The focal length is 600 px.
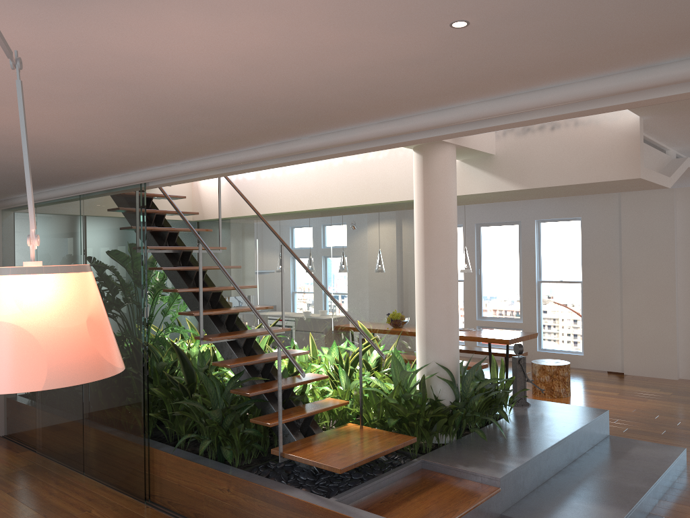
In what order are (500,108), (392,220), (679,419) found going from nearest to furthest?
(500,108)
(392,220)
(679,419)

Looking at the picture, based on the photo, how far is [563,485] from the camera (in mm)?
4086

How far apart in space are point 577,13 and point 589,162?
3.16 metres

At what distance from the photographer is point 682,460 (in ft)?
15.5

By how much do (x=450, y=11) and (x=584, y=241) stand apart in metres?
8.36

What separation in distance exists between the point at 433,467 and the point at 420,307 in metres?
1.16

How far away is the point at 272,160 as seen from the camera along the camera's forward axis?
3.46 meters

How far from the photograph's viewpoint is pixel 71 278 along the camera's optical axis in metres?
1.22

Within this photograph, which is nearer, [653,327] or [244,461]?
[244,461]

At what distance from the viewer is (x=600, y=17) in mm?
1607

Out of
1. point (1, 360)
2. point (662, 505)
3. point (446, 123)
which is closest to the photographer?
point (1, 360)

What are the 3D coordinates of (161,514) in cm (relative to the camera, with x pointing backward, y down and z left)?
(-407, 174, 125)

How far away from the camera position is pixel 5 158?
3.56 meters

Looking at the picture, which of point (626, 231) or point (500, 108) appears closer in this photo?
point (500, 108)

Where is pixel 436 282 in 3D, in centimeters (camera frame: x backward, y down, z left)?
(-445, 18, -68)

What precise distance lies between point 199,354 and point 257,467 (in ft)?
4.75

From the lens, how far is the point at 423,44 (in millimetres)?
1781

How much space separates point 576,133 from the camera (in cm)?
456

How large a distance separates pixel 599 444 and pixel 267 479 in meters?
2.91

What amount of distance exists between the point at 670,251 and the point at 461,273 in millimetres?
3431

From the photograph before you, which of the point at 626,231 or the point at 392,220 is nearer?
the point at 392,220

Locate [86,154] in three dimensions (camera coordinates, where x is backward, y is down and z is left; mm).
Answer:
(-3452, -605, 1493)

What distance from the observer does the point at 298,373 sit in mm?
4560
